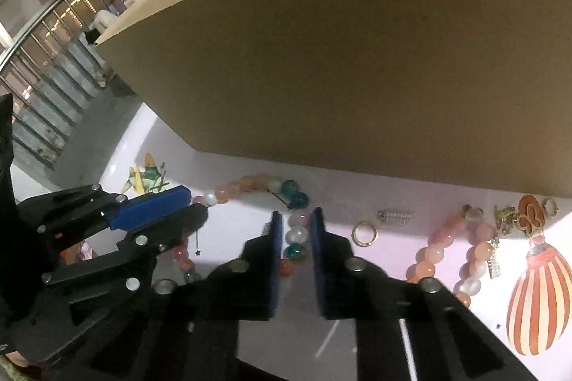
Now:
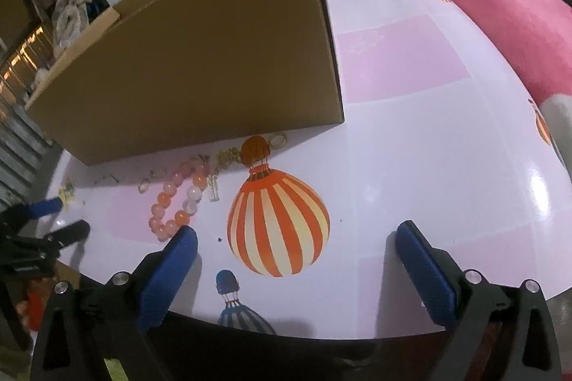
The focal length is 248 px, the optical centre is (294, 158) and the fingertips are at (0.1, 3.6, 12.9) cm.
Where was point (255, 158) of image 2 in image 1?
[534, 226]
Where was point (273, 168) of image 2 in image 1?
[549, 243]
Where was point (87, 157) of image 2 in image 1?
[198, 137]
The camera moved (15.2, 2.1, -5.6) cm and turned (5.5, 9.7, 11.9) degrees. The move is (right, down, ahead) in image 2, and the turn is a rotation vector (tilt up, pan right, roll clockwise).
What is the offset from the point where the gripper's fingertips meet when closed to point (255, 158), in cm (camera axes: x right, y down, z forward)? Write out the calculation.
Same point in image 1: (534, 226)
Lens distortion: too large to triangulate
Estimated depth ≈ 16.1 cm
Right of the camera = (x - centre x) · depth / focal length = (255 - 294) · 16.1 / 248 = -2.5 cm
Down from the camera = (y - centre y) · depth / focal length = (158 - 158) · 16.1 / 248 = 0.0 cm
Offset = (right, down, depth) - fingertips = (-2.5, 0.0, 16.1) - (0.1, 3.6, 12.9) = (-2.6, -3.6, 3.2) cm
Is that point where the fingertips would close? no
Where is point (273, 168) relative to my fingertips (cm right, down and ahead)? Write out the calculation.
Same point in image 1: (549, 243)
Lens distortion: too large to triangulate
Estimated depth ≈ 15.4 cm
Right of the camera = (x - centre x) · depth / focal length = (273 - 294) · 15.4 / 248 = -1.3 cm
Down from the camera = (y - centre y) · depth / focal length = (168 - 158) · 15.4 / 248 = 0.6 cm
Offset = (right, down, depth) - fingertips = (-1.3, 0.6, 15.4) - (0.1, 3.6, 12.9) = (-1.4, -3.0, 2.5) cm
Is that point where the fingertips would close? no
